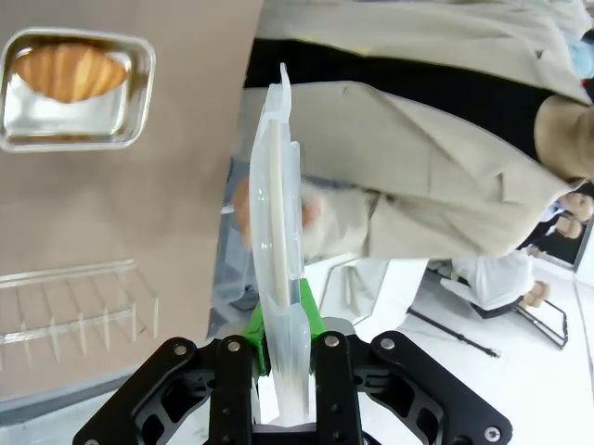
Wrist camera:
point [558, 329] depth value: 214 cm
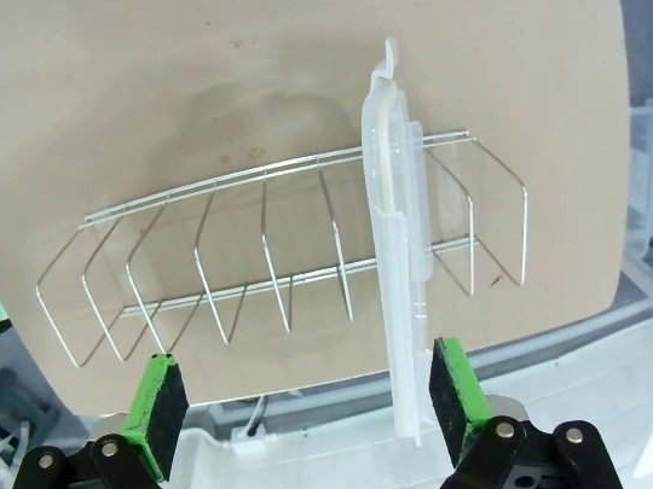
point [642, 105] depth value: 113 cm
